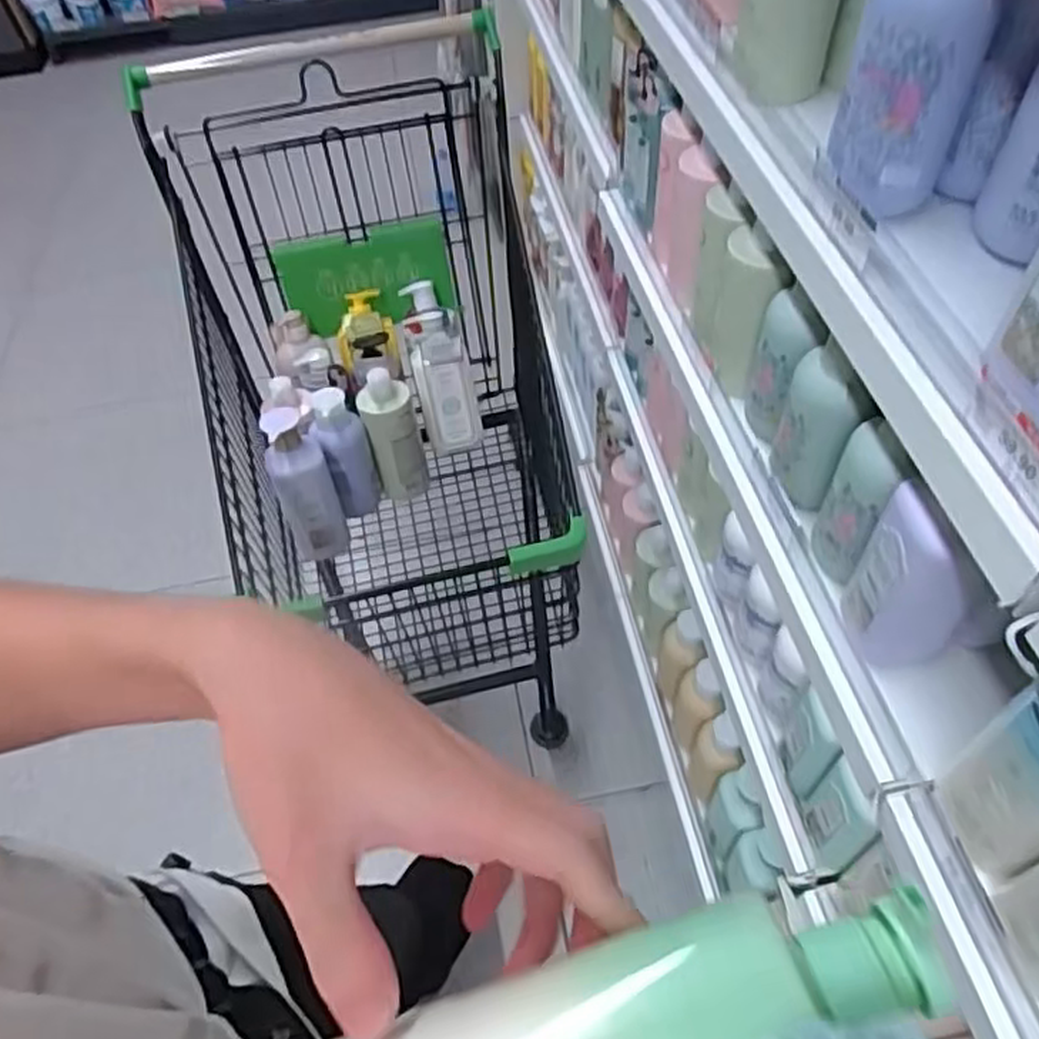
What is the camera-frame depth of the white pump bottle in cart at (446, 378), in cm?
126.9
